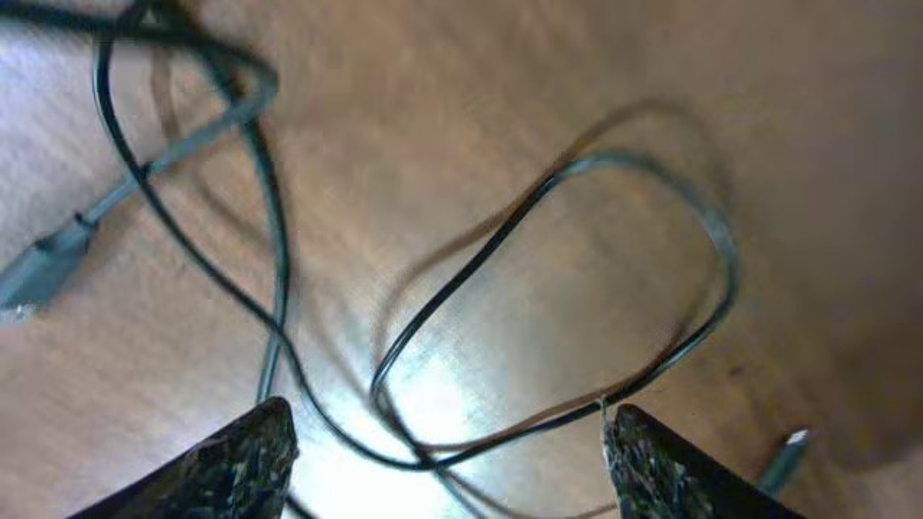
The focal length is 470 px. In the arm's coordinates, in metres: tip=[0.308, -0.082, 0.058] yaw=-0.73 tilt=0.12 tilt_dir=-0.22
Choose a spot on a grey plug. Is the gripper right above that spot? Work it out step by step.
Grey plug: at (35, 267)
Where the gripper would land: (439, 279)
Gap right in the picture: about -0.128 m
Gap up in the picture: about 0.009 m
Picture right, in the arm's axes = (cos(yaw), sin(yaw)) = (cos(-0.73), sin(-0.73)) = (0.745, -0.667)
Picture up, in the arm's axes = (-sin(yaw), cos(yaw)) = (0.667, 0.745)
Move = gap right * picture right + gap up * picture up = -0.128 * (0.745, -0.667) + 0.009 * (0.667, 0.745) = (-0.089, 0.092) m
Target = tip + move = (0.308, -0.082) + (-0.089, 0.092) = (0.219, 0.010) m
Distance to move = sqrt((-0.089)^2 + 0.092^2) = 0.128 m
Lined up (within 0.02 m)? 0.128 >= 0.02, so no
